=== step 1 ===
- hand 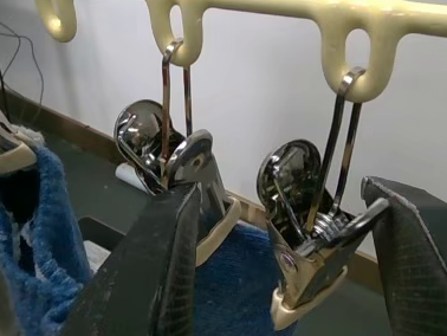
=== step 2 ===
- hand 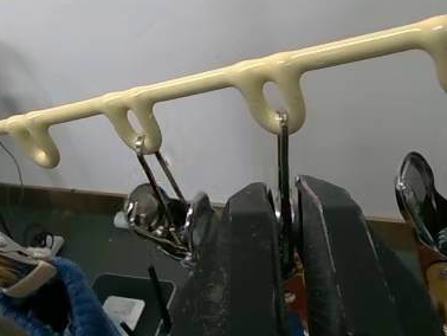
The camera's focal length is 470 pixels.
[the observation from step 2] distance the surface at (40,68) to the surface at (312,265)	108.8 centimeters
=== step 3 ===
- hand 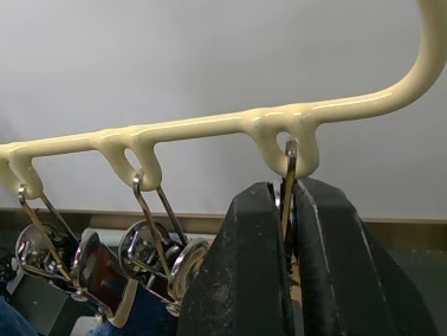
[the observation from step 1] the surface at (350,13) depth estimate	9.1 centimeters
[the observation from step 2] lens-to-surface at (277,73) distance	10.9 centimeters
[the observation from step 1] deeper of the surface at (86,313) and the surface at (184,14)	the surface at (184,14)
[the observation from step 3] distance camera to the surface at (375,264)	7.0 centimeters
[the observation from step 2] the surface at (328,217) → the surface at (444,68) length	5.1 centimeters
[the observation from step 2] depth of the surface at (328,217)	8.0 centimeters
